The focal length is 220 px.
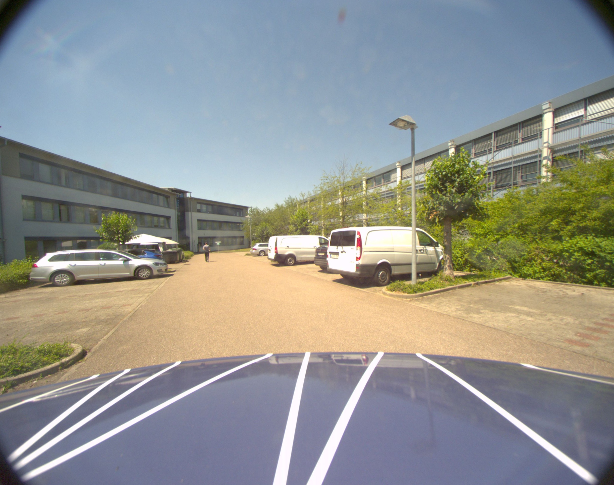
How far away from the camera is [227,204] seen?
45.7 meters

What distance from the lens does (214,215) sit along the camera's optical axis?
42.8m

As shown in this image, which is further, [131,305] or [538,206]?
[538,206]

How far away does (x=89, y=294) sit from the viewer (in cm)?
782

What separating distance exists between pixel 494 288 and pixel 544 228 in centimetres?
312

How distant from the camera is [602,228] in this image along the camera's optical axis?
19.3ft

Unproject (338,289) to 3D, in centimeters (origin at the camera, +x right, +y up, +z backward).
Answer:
(101, -147, -706)

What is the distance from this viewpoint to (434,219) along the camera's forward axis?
6364 millimetres

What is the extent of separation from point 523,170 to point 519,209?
11627mm

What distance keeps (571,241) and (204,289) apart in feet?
40.1

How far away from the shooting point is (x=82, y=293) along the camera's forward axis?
318 inches

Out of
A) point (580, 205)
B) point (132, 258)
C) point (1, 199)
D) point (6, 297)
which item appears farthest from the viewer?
point (1, 199)

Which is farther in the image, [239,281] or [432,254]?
[239,281]

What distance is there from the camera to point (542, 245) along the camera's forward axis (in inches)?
284

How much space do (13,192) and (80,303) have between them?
18517mm

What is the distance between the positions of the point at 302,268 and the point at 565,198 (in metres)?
10.6

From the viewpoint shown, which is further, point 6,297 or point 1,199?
point 1,199

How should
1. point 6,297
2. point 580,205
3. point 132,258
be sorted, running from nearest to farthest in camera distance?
point 580,205 → point 6,297 → point 132,258

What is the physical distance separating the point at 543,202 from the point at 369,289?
608cm

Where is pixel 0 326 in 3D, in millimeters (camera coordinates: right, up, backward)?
(-6855, -1812, -4809)

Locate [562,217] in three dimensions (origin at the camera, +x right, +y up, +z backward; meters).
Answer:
(8.28, 0.89, -7.01)

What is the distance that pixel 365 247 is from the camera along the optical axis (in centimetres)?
638

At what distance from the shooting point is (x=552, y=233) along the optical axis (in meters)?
6.81
